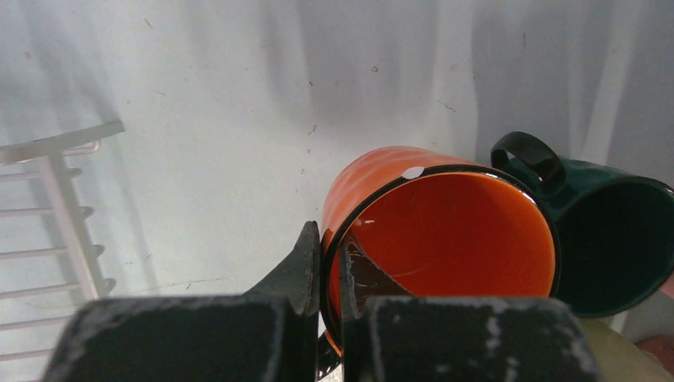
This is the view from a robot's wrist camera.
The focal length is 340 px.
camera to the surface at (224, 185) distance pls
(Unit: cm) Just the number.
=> 24.2
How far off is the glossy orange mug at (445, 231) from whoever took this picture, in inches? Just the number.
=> 7.0
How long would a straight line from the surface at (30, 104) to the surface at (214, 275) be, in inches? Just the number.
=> 6.4
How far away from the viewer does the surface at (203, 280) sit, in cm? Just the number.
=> 26.4
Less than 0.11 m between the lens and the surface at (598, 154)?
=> No.
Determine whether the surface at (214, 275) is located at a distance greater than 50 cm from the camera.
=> No.
